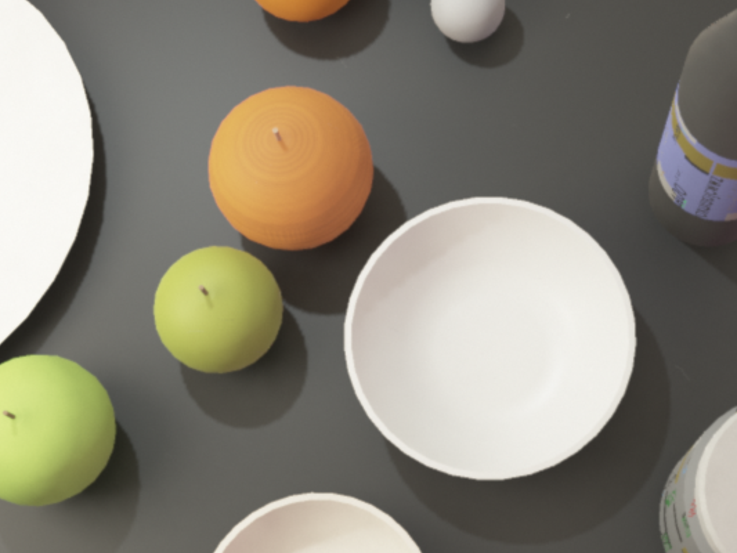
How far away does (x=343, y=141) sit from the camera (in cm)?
61.2

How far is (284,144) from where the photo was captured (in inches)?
23.76

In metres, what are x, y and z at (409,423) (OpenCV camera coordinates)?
(0.020, 0.071, 0.615)

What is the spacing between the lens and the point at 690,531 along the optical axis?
1.696 ft

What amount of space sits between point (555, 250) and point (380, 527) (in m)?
0.16

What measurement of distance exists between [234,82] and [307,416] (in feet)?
0.63

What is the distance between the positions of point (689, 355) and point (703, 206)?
8.1cm

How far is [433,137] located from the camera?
67.9cm

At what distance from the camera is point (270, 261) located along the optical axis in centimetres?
66.7

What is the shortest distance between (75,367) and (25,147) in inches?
5.64

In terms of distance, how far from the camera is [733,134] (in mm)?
516

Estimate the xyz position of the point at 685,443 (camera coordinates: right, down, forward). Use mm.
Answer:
(156, 82, 618)

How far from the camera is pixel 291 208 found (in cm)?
60.7

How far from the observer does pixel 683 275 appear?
2.109 feet
